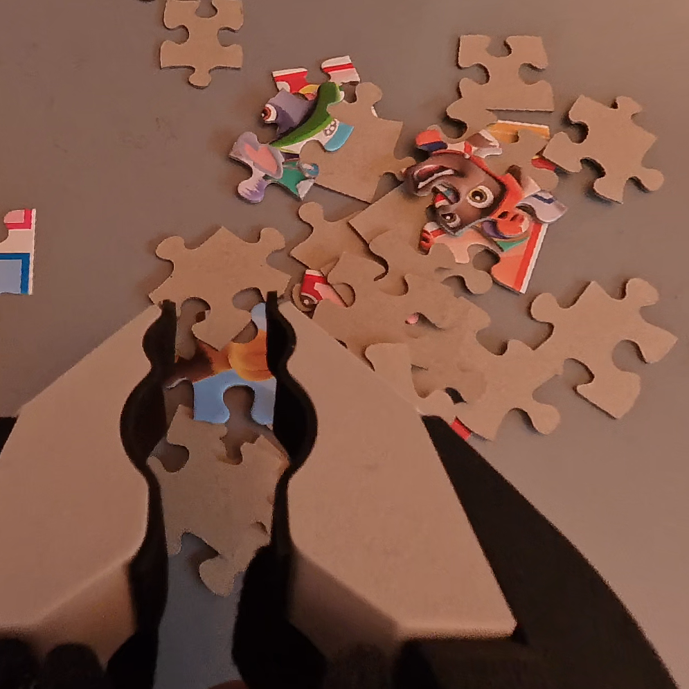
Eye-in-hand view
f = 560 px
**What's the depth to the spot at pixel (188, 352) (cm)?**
about 18.3 centimetres

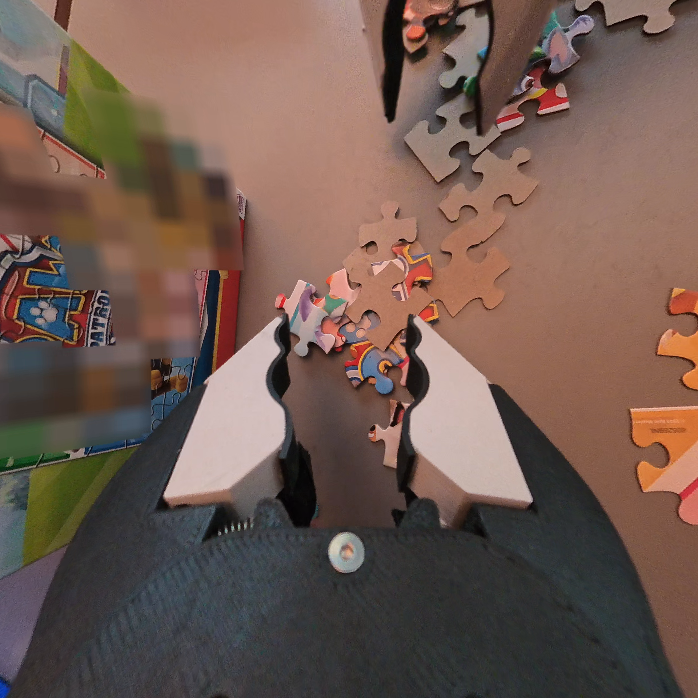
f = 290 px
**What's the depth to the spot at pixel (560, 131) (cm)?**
about 15.1 centimetres

